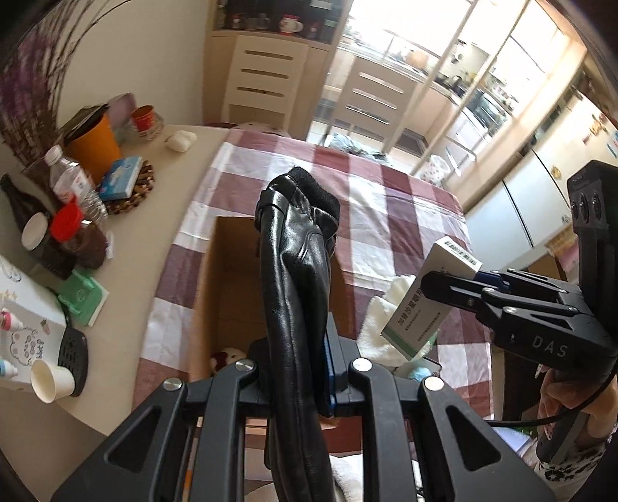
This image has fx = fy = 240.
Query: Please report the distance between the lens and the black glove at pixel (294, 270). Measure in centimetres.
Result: Roughly 10.2 cm from the viewpoint.
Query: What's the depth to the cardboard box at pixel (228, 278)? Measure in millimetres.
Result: 378 mm, roughly.
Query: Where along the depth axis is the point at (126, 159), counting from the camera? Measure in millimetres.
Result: The camera is 393 mm from the point at (126, 159).
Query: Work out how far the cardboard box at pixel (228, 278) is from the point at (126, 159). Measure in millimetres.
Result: Estimated: 381 mm.
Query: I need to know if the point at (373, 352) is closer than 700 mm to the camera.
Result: yes
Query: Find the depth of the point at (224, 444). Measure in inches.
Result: 1.7 in or so.
